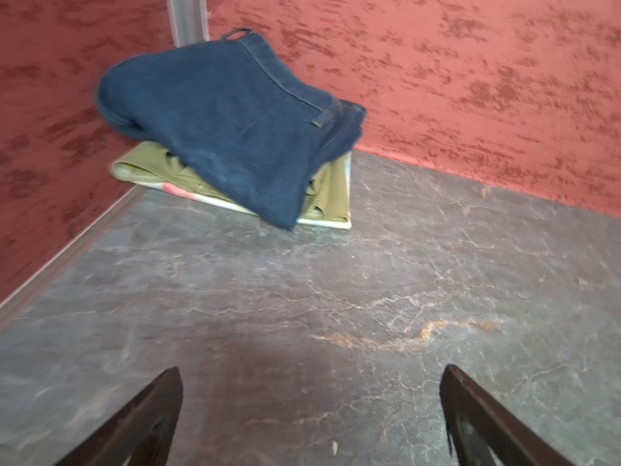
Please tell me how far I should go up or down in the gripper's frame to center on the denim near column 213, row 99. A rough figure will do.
up 8 centimetres
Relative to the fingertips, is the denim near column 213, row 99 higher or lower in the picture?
higher
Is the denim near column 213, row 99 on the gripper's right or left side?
left
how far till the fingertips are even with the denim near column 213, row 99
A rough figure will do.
24 centimetres
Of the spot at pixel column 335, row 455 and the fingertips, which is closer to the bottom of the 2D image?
the spot at pixel column 335, row 455
